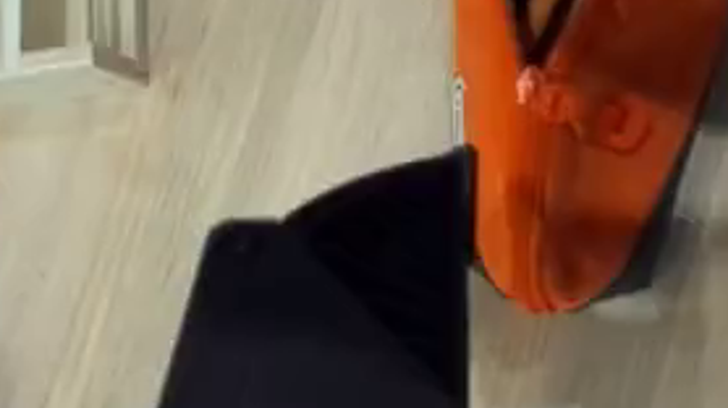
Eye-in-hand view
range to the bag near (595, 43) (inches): 12
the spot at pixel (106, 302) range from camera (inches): 17
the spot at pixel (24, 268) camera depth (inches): 18
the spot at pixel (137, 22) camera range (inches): 17
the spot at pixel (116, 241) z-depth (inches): 17
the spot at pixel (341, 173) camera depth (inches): 16
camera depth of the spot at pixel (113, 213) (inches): 18
